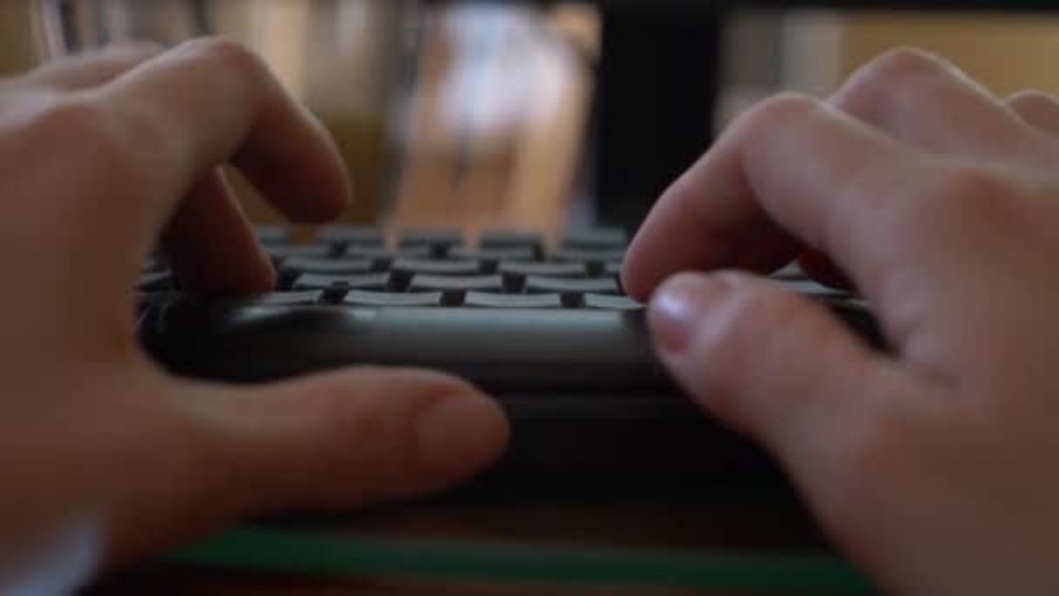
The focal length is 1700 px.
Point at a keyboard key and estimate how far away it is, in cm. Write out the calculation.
Location: (511, 300)
Edges: (464, 298), (561, 302)
Apparent size = √((561 - 464)² + (302 - 298)²) = 97 px
Physical size ≈ 1.5 cm
Depth = focal length · physical size / apparent size = 1700 · 1.5 / 97 = 26.3 cm
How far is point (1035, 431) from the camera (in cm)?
19.7
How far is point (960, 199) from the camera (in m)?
0.216
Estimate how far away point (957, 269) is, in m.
0.209
